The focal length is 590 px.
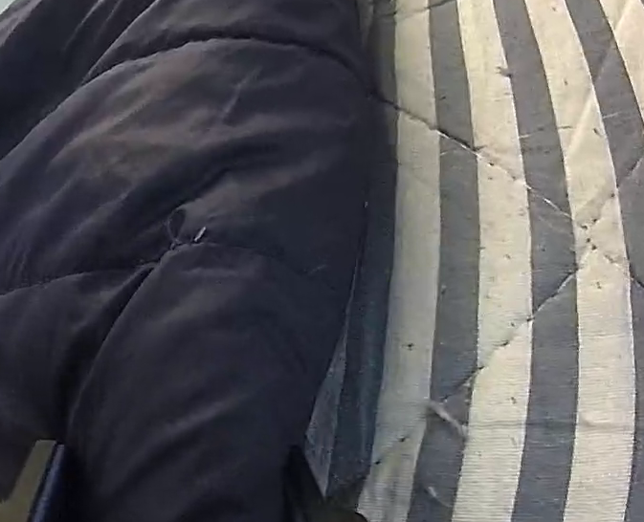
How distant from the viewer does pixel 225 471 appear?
0.327ft

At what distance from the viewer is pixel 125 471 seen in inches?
4.00

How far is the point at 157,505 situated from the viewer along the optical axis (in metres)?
0.098

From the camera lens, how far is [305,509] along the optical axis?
0.312 feet

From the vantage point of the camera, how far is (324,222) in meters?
0.130

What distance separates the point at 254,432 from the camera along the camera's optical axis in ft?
0.345

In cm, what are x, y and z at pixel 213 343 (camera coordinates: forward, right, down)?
(10.8, -2.0, 1.6)

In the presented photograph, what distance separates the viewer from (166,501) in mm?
97

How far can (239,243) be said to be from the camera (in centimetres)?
11.9

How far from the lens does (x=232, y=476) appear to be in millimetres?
100
